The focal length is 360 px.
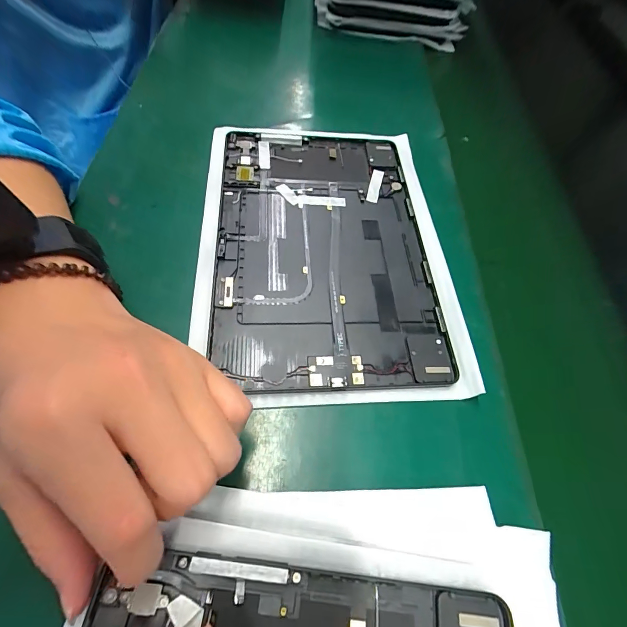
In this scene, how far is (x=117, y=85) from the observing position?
1.770ft

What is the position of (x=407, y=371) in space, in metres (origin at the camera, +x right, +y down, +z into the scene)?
(0.064, 0.039, 0.242)

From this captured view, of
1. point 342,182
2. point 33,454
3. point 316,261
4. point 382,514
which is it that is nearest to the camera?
point 33,454

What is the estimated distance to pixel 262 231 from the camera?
11.54 inches

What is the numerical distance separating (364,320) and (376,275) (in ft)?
0.143

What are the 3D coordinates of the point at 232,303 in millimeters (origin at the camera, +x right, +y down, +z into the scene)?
(-57, -7, 254)

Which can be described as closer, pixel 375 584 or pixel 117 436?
pixel 117 436

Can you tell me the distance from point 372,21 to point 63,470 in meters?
0.572

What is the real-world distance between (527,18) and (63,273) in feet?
2.690

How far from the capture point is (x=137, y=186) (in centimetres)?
30.7

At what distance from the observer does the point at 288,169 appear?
0.327m

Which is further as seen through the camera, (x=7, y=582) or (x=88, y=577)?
(x=7, y=582)

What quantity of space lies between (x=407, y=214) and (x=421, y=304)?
96 mm

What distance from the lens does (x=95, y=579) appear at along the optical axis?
14.0cm

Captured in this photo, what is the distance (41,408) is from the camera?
11.4 centimetres

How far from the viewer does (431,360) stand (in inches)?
9.66

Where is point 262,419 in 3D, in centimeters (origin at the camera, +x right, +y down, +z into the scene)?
(-3.1, 6.5, 22.1)

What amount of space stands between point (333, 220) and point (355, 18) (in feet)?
1.069

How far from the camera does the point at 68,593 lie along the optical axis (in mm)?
134

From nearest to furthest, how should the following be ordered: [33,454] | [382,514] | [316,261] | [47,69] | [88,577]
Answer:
[33,454] < [88,577] < [382,514] < [316,261] < [47,69]

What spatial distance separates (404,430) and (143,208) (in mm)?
270

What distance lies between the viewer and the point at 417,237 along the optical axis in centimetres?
30.5

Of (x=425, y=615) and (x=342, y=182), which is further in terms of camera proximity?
(x=342, y=182)
